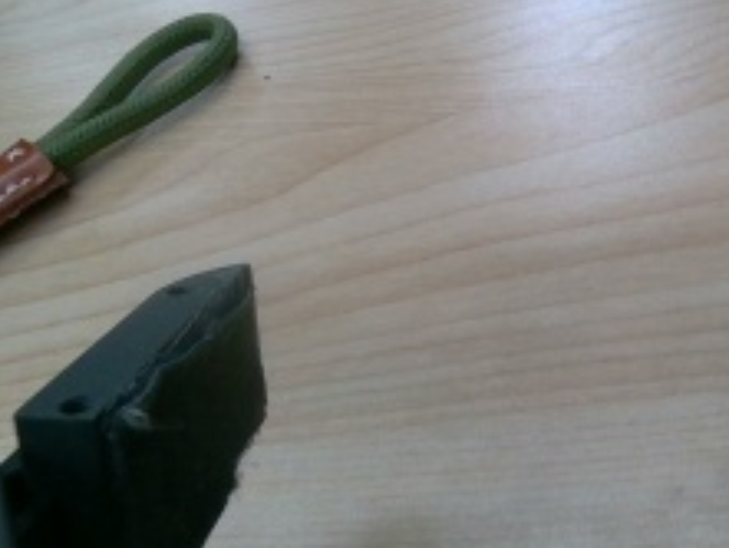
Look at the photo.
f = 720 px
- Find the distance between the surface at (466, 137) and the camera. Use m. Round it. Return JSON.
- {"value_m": 0.17}
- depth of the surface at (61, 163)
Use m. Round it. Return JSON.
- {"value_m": 0.20}
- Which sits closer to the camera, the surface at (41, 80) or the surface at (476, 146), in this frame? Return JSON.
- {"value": "surface at (476, 146)"}
